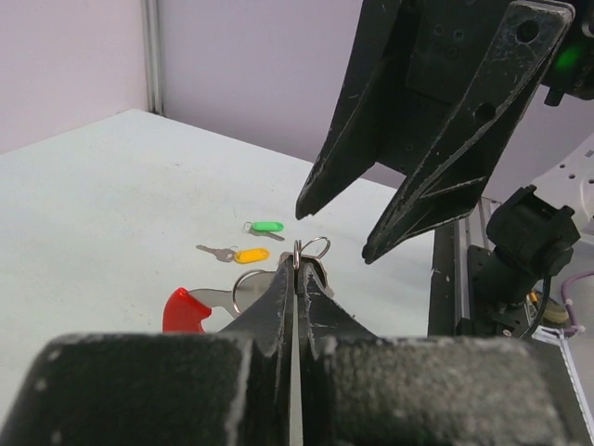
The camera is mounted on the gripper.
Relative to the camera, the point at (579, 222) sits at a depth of 39.0 cm.
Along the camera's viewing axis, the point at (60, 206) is 50.5 cm out.
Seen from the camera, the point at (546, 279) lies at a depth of 43.7 cm.
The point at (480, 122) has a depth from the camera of 15.3 cm.
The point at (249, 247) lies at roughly 50.2 cm from the camera.
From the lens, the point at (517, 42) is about 14.0 cm away.
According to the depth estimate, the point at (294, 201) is 62.2 cm from the camera.
